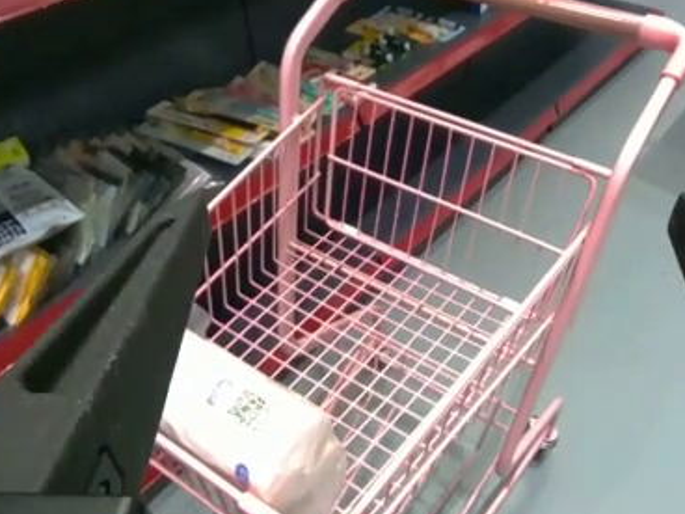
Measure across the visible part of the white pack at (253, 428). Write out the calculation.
Real span ≈ 7.4 cm
Edge pixels: (223, 474), (282, 386)
Span in pixels = √((282 − 223)² + (474 − 386)²) = 106 px
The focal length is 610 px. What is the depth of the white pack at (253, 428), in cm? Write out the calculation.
Depth = focal length × real span / span in pixels = 610 × 7.4 / 106 = 42.6 cm
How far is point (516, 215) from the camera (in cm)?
171.8
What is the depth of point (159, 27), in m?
1.103
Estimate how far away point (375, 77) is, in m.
1.272
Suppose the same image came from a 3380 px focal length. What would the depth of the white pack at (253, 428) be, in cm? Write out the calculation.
Depth = focal length × real span / span in pixels = 3380 × 7.4 / 106 = 236.0 cm
